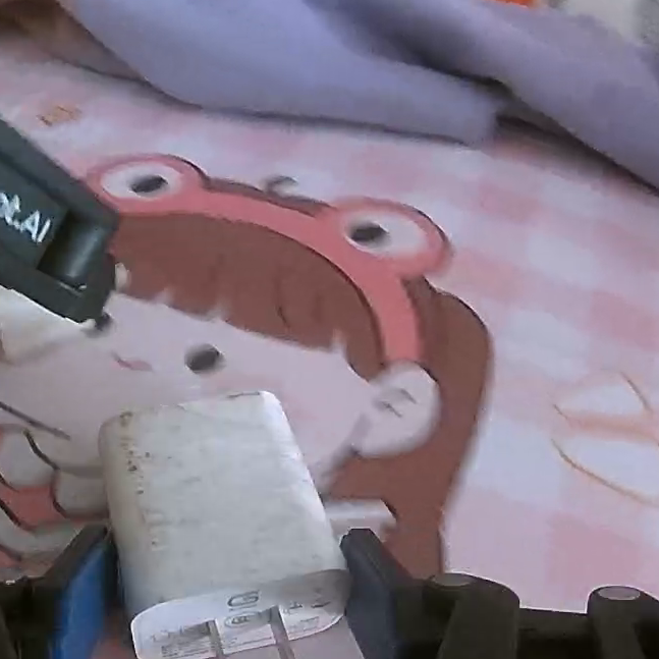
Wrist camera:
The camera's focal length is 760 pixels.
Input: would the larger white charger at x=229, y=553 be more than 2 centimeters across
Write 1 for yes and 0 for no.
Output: 1
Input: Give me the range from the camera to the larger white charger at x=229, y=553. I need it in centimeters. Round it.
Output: about 12 centimeters
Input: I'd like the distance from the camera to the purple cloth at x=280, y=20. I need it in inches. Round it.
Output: about 12 inches
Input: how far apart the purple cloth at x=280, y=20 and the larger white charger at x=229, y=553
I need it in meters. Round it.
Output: about 0.25 meters
